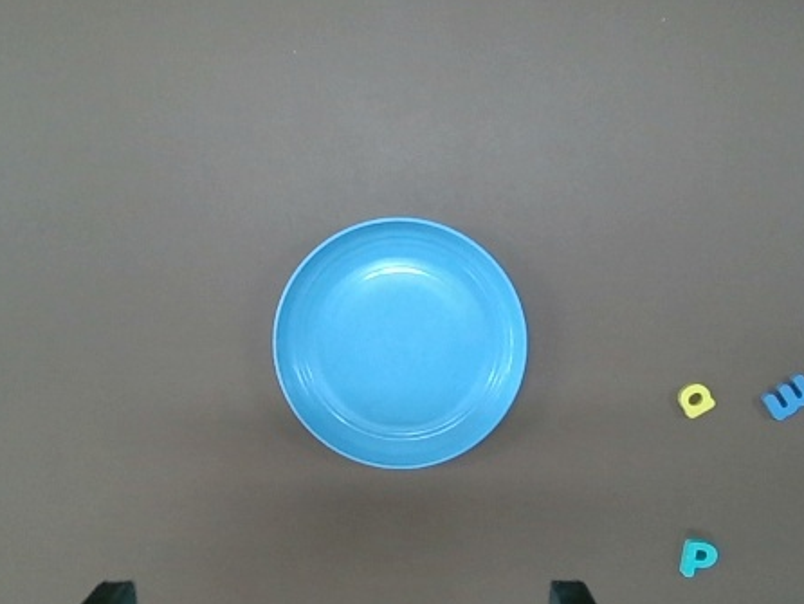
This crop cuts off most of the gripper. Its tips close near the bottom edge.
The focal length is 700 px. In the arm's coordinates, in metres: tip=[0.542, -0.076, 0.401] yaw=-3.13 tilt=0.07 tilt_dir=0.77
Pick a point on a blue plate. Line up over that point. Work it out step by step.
Blue plate: pixel (397, 334)
Where the gripper would land: (403, 340)
Error right in the picture ≈ -0.004 m
Error up in the picture ≈ 0.005 m
Picture right, in the arm's axes = (cos(yaw), sin(yaw)) = (cos(-3.13), sin(-3.13)) = (-1.000, -0.012)
Picture up, in the arm's axes = (-sin(yaw), cos(yaw)) = (0.012, -1.000)
Move = error right * picture right + error up * picture up = -0.004 * (-1.000, -0.012) + 0.005 * (0.012, -1.000) = (0.004, -0.005) m
Goal = tip + move = (0.542, -0.076) + (0.004, -0.005) = (0.546, -0.081) m
Distance to move = sqrt(0.004^2 + (-0.005)^2) = 0.006 m
Lined up to begin with (within 0.02 m)? 0.006 < 0.02, so yes
